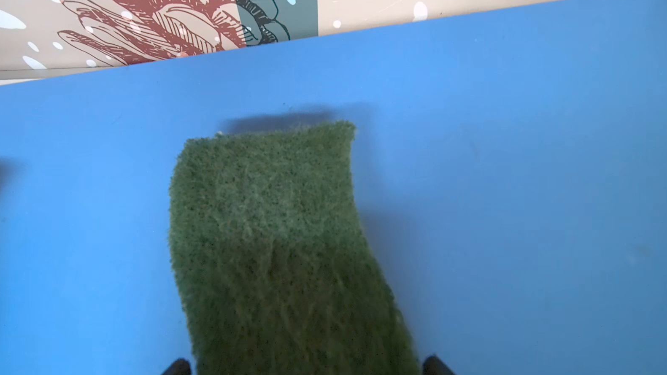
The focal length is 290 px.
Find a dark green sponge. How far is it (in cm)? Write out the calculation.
Location: (309, 372)
Edge pixels: (185, 311), (391, 292)
Size in pixels = sqrt((391 - 185)^2 + (311 - 292)^2) = 207 px
True size ≈ 6.6 cm
Depth = focal length * true size / size in pixels = 290 * 6.6 / 207 = 9.2 cm
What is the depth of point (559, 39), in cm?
14.3
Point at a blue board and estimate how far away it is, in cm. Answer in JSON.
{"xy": [534, 119], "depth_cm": 13.0}
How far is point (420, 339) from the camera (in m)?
0.105
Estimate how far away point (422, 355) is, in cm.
10.4
